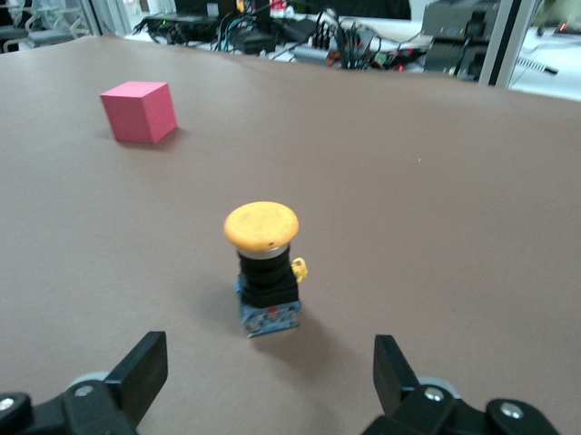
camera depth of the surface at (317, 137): 44 cm
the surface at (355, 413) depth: 18 cm
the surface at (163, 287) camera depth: 25 cm
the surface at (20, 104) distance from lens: 59 cm
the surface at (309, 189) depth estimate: 34 cm
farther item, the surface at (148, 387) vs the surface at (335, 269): the surface at (335, 269)
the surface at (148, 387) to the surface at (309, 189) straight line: 24 cm
